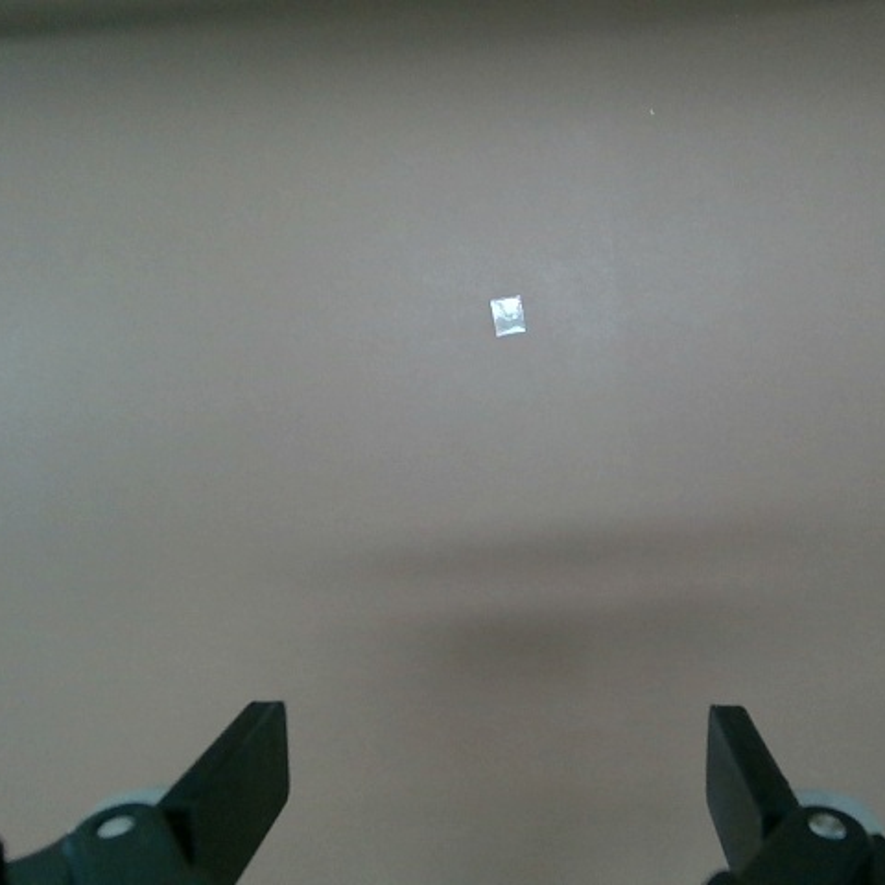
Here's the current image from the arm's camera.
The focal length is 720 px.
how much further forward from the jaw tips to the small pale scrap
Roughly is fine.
17 inches.

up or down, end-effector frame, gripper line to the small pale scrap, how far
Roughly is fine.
Up: 5 inches.

